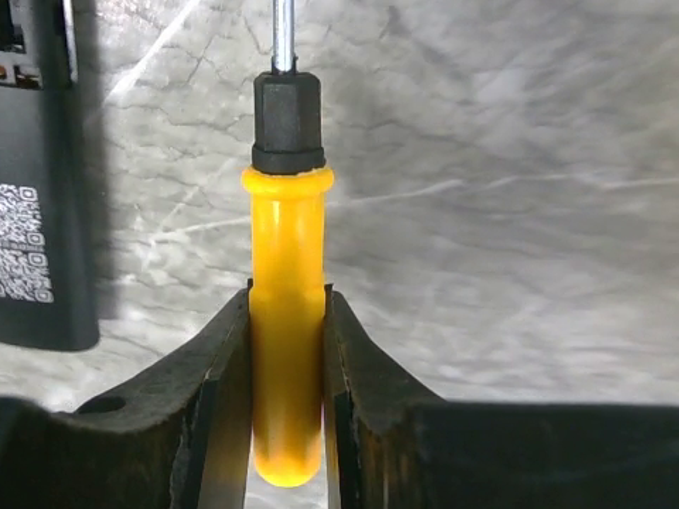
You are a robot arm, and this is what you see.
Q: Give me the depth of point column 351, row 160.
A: ~15.5 centimeters.
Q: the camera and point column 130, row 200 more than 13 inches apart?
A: No.
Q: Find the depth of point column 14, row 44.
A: ~11.8 centimeters.
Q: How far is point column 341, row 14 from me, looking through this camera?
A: ~13.0 centimeters.
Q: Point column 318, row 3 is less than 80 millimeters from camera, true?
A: No.
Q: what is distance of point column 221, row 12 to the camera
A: ~12.9 centimeters.
